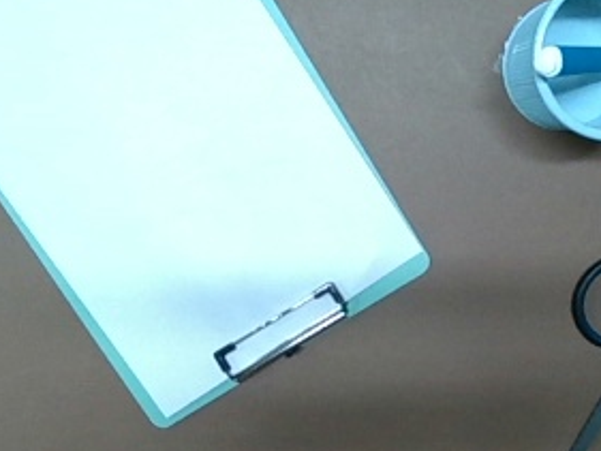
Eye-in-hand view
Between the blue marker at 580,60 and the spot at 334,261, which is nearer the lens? the blue marker at 580,60
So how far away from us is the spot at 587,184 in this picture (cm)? approx. 53.8 centimeters
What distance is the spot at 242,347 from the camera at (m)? approx. 0.554 meters
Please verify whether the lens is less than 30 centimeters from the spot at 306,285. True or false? false
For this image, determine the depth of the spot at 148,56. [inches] approx. 21.5 inches
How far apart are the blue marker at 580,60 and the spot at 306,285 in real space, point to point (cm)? approx. 22.0 centimeters
